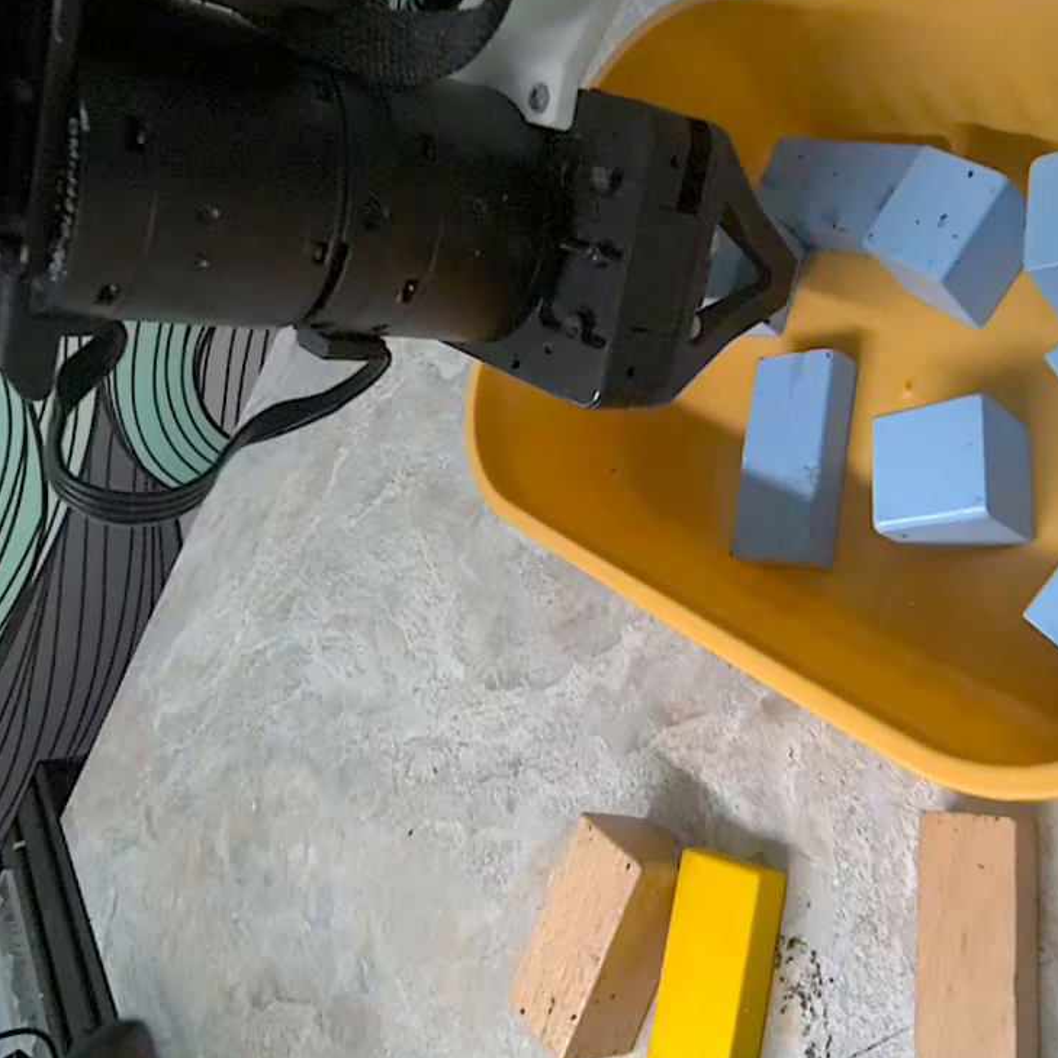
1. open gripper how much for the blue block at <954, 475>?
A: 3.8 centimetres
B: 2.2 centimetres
A
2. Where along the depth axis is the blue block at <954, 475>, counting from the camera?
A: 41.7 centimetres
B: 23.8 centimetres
B
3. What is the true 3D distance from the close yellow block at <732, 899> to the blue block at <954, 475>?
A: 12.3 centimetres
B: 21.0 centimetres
A
